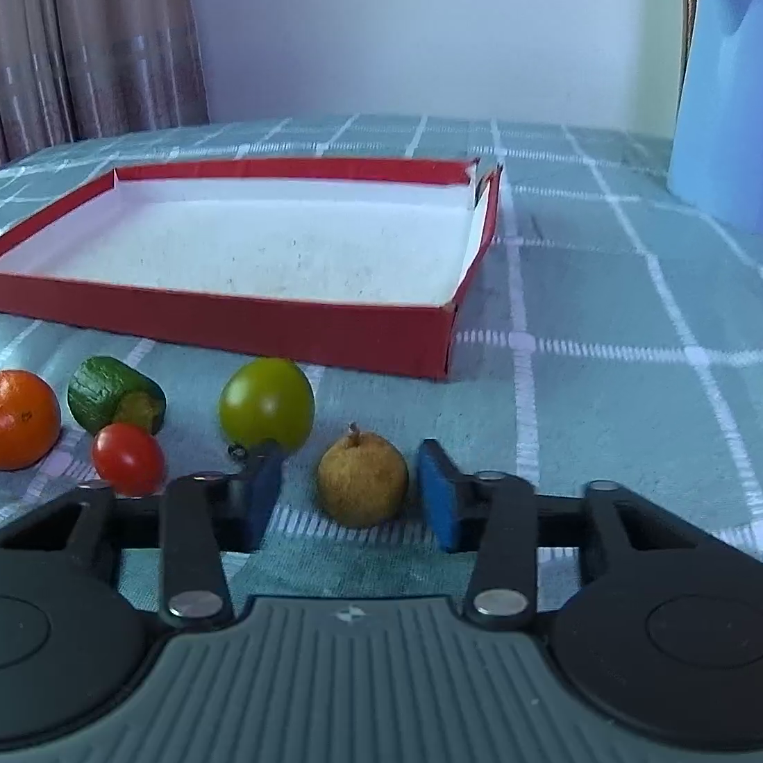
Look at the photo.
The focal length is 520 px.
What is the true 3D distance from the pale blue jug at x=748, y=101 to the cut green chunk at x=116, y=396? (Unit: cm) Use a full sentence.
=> The 3D distance between the pale blue jug at x=748, y=101 and the cut green chunk at x=116, y=396 comes to 46.5cm.
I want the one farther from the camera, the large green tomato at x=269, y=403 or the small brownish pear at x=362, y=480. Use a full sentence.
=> Given the large green tomato at x=269, y=403 and the small brownish pear at x=362, y=480, the farther one from the lens is the large green tomato.
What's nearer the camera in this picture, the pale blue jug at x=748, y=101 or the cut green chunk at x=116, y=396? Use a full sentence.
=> Looking at the pale blue jug at x=748, y=101 and the cut green chunk at x=116, y=396, the camera sits closer to the cut green chunk.
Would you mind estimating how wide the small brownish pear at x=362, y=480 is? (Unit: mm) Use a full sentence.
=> Width-wise, the small brownish pear at x=362, y=480 comes in at 29mm.
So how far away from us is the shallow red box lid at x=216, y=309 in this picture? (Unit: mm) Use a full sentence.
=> Along the camera's viewing axis, the shallow red box lid at x=216, y=309 is 218mm out.
